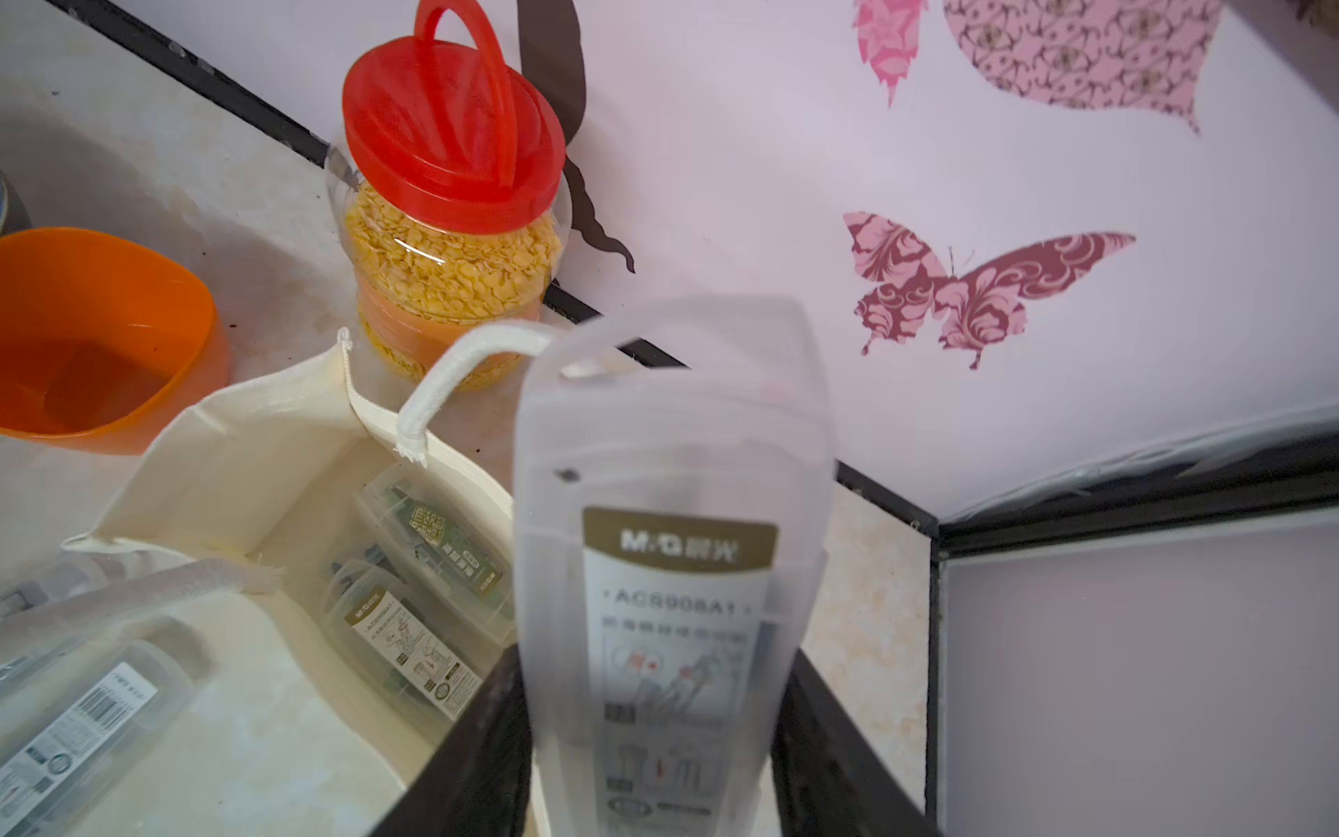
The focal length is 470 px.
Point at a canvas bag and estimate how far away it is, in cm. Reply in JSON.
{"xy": [253, 472], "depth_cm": 24.0}
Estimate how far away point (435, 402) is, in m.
0.198
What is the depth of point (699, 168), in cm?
36.7
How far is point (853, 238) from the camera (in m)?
0.371
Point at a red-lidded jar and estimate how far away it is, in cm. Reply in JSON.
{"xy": [443, 167], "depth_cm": 22.3}
